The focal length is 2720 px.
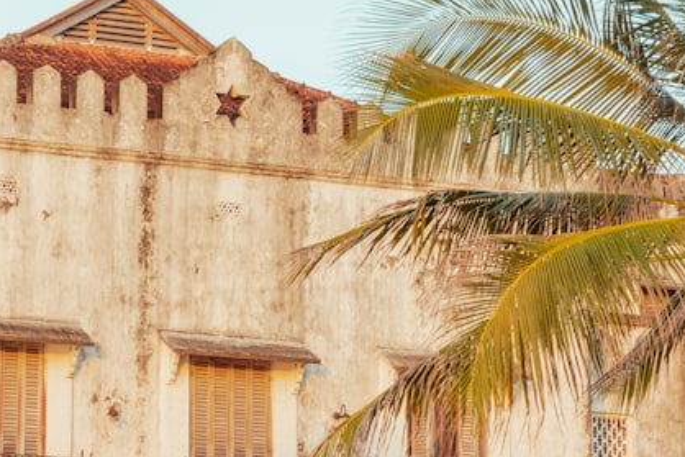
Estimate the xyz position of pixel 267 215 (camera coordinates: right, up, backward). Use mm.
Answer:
(-757, 133, -27602)

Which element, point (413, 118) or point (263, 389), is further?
point (263, 389)

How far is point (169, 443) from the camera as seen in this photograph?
1055 inches

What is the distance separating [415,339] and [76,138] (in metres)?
4.13

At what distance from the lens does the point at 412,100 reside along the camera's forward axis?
19086 mm

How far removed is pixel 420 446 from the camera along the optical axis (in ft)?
91.4

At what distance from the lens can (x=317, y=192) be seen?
27.8 meters

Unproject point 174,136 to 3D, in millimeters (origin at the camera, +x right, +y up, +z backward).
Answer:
(-1688, 923, -27289)

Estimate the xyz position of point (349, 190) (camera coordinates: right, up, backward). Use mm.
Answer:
(76, 389, -28058)

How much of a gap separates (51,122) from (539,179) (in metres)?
8.44

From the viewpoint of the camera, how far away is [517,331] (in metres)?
18.0

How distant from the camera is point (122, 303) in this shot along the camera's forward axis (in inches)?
1062

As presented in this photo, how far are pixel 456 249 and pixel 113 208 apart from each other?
753 centimetres

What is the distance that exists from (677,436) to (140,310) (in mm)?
6110

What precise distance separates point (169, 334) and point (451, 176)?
3544mm

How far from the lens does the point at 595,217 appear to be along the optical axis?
19680 mm

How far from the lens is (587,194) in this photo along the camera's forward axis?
1979 cm

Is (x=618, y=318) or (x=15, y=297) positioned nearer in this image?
(x=618, y=318)

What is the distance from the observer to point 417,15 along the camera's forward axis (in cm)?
1925

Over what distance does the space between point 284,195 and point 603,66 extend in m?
8.79

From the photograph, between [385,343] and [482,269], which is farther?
[385,343]
